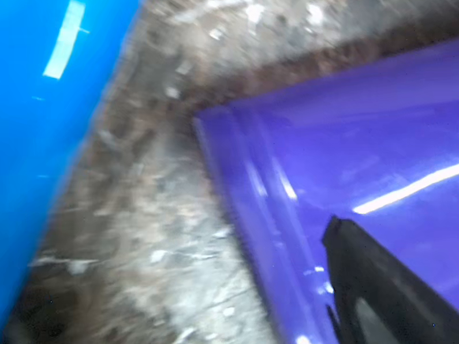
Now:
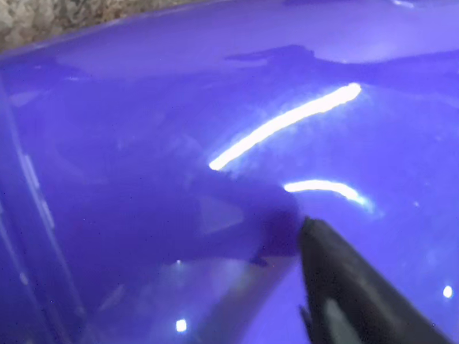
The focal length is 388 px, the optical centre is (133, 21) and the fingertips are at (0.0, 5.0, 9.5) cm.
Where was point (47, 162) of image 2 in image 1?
[294, 177]
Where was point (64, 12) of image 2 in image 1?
[284, 54]
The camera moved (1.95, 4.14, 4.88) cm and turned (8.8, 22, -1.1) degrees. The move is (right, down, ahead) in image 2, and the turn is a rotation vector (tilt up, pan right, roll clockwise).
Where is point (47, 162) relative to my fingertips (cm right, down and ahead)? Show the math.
Same point in image 1: (294, 177)
Lens distortion: small
Corrected for the turn = (294, 177) rotated by (-8.8, -22, 1.1) degrees = (139, 238)
Disparity in x = 139 - 47 = 92 px
Pixels from centre = 139 - 133 = 6 px
Depth = (focal length × move right - pixels from centre × move ahead) / disparity = (388 × 1.95 - 6 × 4.88) / 92 = (756.6 - 29.28) / 92 = 727.32 / 92 = 7.9 cm
Right of the camera ≈ -1.8 cm
Down from the camera ≈ 2.7 cm
From the fingertips = (right, down, depth) - fingertips = (-1.8, 2.7, 7.9) - (0.0, 5.0, 9.5) = (-1.8, -2.3, -1.6) cm
Would closing now pinch that exact spot? no
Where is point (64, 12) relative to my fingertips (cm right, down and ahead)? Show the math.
Same point in image 1: (284, 54)
Lens distortion: small
Corrected for the turn = (284, 54) rotated by (-8.8, -22, 1.1) degrees = (128, 113)
Disparity in y = 113 - 12 = 101 px
Pixels from centre = 113 - 21 = 92 px
Depth = (focal length × move down - pixels from centre × move ahead) / disparity = (388 × 4.14 - 92 × 4.88) / 101 = (1606.32 - 448.96) / 101 = 1157.36 / 101 = 11.5 cm
Right of the camera = (x - centre x) × depth / focal length = (64 - 133) × 11.5 / 388 = -2.0 cm
Down from the camera = (y - centre y) × depth / focal length = (12 - 21) × 11.5 / 388 = -0.3 cm
From the fingertips = (right, down, depth) - fingertips = (-2.0, -0.3, 11.5) - (0.0, 5.0, 9.5) = (-2.0, -5.3, 2.0) cm
Would closing now pinch that exact spot? no
